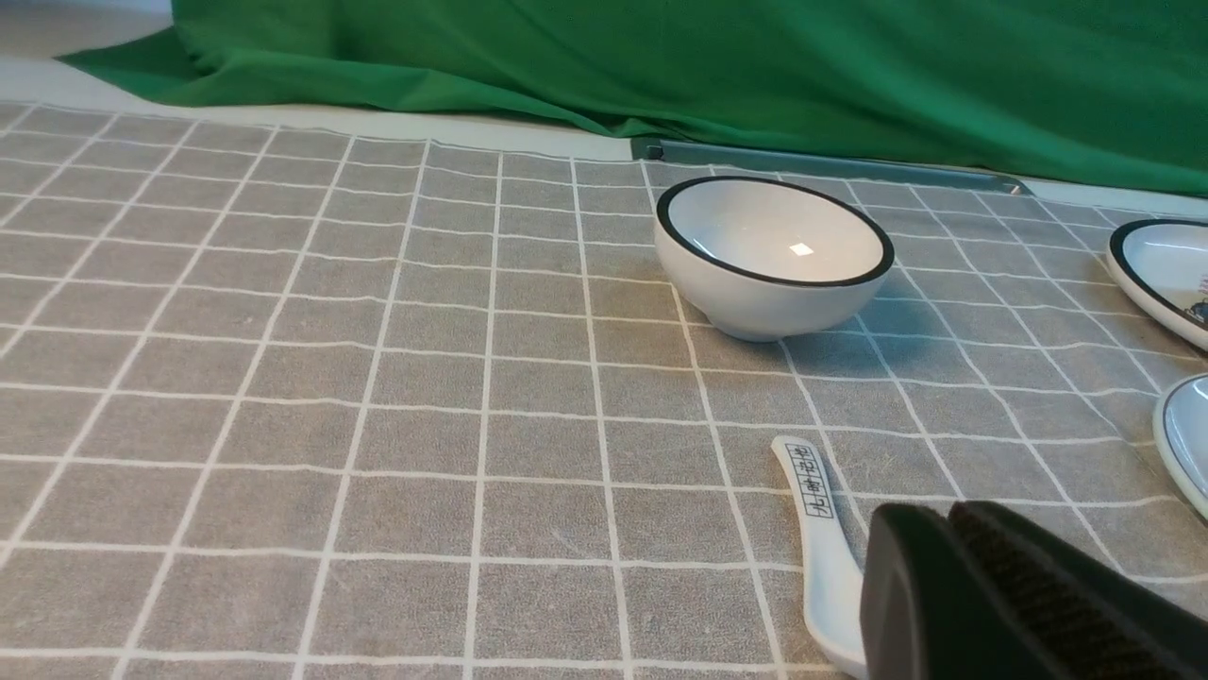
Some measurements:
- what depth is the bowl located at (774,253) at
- 447 mm
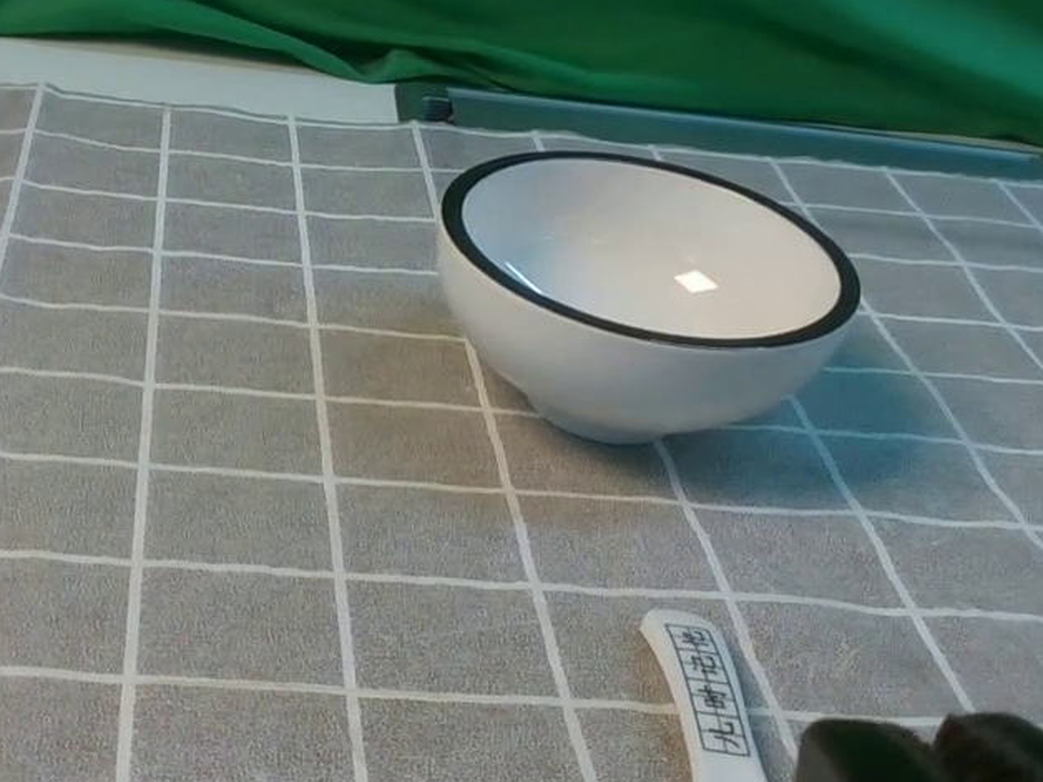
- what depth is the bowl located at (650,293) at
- 446 mm
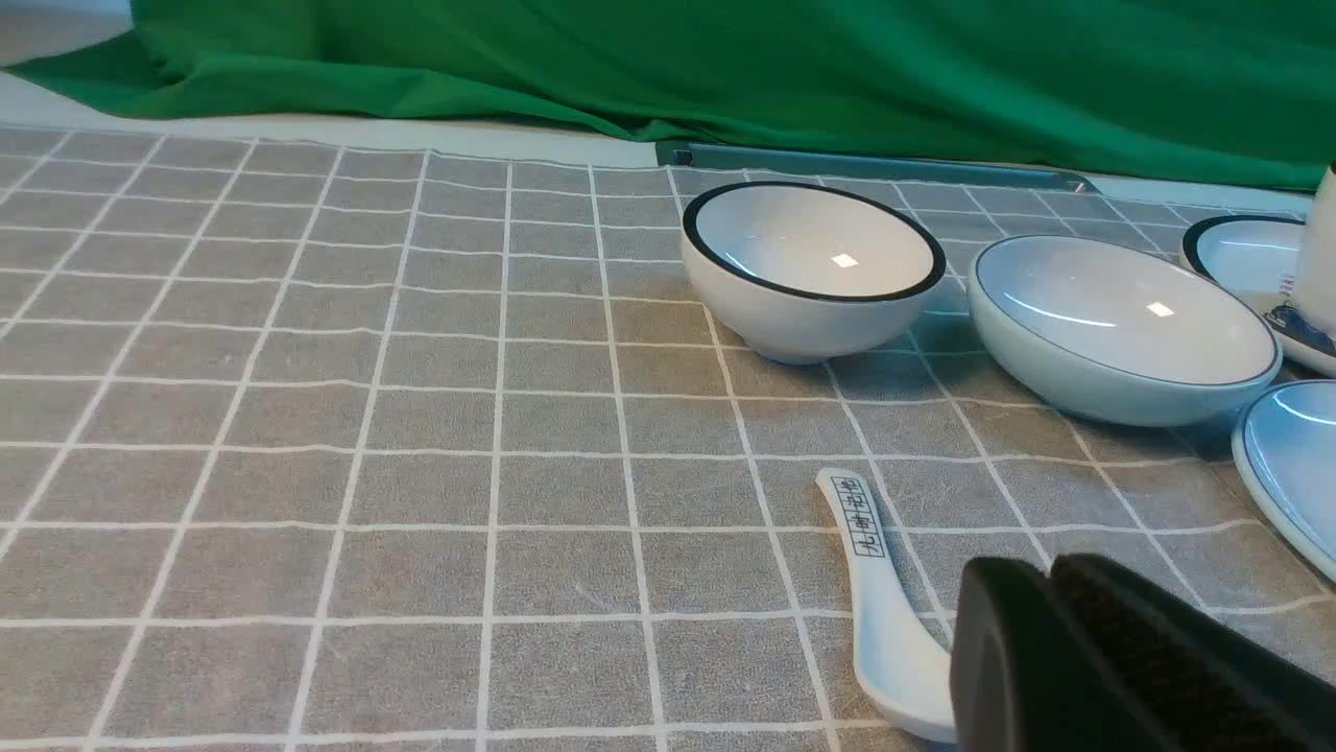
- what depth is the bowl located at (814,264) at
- 447 mm
